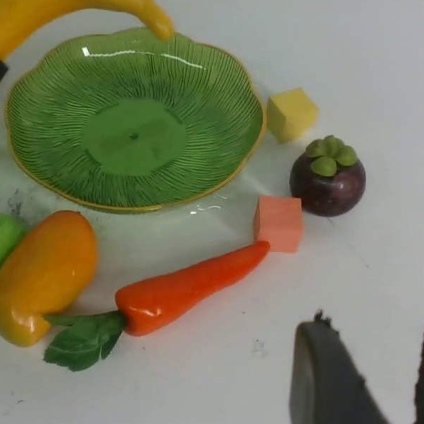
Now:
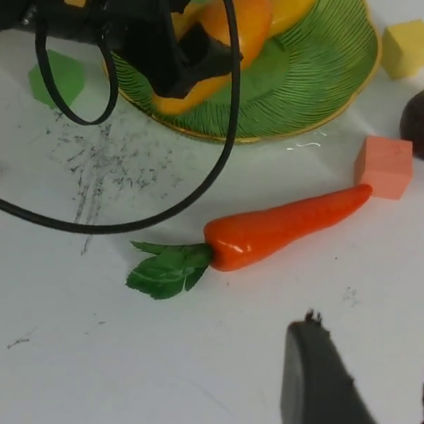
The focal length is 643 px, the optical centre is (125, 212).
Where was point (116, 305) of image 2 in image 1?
[34, 382]
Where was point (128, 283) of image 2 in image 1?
[46, 358]
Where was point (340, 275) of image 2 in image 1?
[248, 329]
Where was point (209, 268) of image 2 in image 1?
[123, 334]
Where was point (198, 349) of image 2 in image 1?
[118, 417]
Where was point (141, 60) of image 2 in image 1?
moved
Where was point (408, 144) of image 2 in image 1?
[297, 201]
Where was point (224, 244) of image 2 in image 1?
[134, 310]
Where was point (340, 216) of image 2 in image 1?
[243, 273]
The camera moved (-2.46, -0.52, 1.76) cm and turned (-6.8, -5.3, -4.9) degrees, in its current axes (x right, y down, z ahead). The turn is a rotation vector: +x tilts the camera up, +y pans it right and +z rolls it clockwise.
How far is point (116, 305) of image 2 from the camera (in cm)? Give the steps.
Same point in image 1: (34, 382)
Lens distortion: small
Corrected for the turn = (34, 382) rotated by (6.8, 5.3, 4.9) degrees = (85, 296)
Shift in x = 85 - 116 = -31 px
Pixels from centre = 85 - 125 = -40 px
Depth = (focal length × move right - pixels from centre × move ahead) / shift = (643 × (-2.46) - (-40) × 1.76) / (-31) = (-1581.78 - (-70.4)) / (-31) = -1511.38 / (-31) = 48.8 cm
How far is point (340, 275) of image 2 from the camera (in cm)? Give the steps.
Same point in image 1: (248, 329)
Lens distortion: small
Corrected for the turn = (248, 329) rotated by (6.8, 5.3, 4.9) degrees = (301, 266)
Shift in x = 301 - 340 = -39 px
Pixels from centre = 301 - 125 = 176 px
Depth = (focal length × move right - pixels from centre × move ahead) / shift = (643 × (-2.46) - 176 × 1.76) / (-39) = (-1581.78 - 309.76) / (-39) = -1891.54 / (-39) = 48.5 cm
